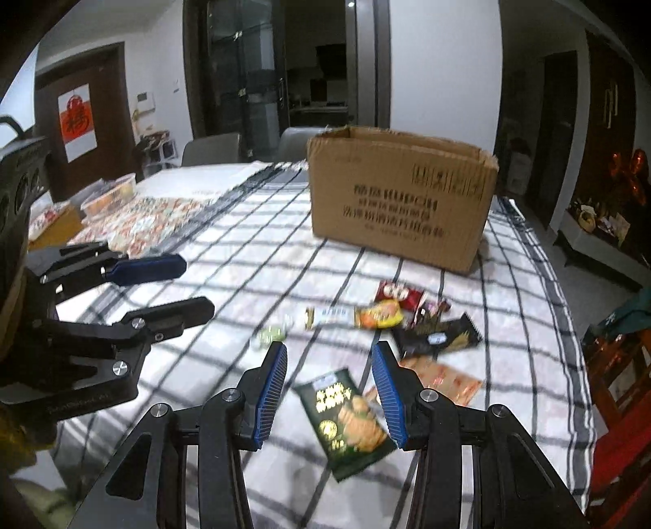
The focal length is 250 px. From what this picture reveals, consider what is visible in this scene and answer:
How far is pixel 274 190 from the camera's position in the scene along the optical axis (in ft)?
1.80

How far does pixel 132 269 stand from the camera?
0.410ft

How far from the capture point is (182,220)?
470mm

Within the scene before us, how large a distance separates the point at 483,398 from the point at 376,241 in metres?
0.24

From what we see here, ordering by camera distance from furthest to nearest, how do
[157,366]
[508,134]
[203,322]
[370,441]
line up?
[508,134], [157,366], [370,441], [203,322]

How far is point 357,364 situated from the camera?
8.71 inches

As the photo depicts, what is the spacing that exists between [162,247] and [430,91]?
4.464 ft

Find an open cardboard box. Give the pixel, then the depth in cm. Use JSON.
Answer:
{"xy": [400, 199], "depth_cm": 27.9}

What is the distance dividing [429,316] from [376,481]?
0.550ft

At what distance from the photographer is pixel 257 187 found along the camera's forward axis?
22.66 inches

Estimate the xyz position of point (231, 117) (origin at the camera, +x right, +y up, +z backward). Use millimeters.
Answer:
(-761, 1262, -1538)

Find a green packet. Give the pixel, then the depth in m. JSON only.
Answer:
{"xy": [346, 419], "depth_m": 0.171}

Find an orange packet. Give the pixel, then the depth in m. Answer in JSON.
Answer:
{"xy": [441, 376], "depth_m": 0.163}

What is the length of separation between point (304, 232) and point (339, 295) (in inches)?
6.04

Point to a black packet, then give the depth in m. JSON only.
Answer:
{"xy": [437, 335], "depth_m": 0.228}

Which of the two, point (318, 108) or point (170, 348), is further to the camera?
point (318, 108)

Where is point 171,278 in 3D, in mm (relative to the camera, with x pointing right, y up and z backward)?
(-112, 2, -152)

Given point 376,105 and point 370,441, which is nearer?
point 370,441

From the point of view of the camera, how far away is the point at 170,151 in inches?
66.62

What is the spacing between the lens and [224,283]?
310 millimetres

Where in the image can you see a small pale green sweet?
(270, 335)

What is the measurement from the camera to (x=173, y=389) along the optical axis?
0.20 metres
